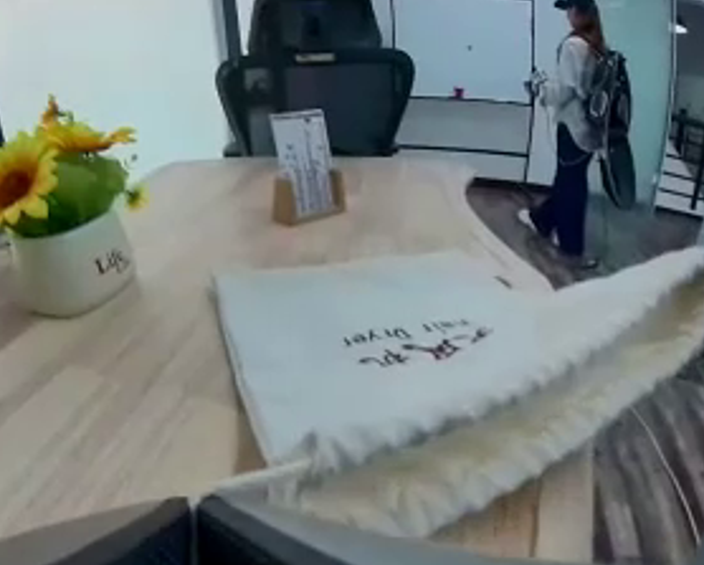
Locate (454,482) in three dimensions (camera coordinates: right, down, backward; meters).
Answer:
(0.054, 0.093, -0.183)

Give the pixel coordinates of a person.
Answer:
(581,133)

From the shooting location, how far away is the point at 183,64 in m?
1.482

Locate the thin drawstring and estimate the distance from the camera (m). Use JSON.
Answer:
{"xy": [277, 467], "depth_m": 0.172}

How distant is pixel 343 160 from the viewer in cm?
94.8

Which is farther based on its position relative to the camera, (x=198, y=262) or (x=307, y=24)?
(x=307, y=24)

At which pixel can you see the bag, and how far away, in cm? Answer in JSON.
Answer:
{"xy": [424, 368], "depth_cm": 25.5}

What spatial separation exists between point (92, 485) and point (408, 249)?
1.288 feet

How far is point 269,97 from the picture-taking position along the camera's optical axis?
3.121 ft

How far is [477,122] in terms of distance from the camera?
3.409 meters

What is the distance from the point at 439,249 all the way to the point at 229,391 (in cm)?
31.4

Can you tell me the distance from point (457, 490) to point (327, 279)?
0.703ft

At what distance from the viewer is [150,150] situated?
129.7 centimetres

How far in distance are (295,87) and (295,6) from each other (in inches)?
7.82

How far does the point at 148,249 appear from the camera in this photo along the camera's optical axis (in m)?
0.423

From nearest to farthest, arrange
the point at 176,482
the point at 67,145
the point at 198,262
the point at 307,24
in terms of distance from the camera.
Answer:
the point at 176,482 → the point at 67,145 → the point at 198,262 → the point at 307,24

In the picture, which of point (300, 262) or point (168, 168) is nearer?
point (300, 262)

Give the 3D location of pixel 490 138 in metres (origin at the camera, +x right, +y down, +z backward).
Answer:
(1.245, -1.222, -3.463)

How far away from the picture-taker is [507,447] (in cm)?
20.7

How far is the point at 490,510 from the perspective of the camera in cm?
18.2
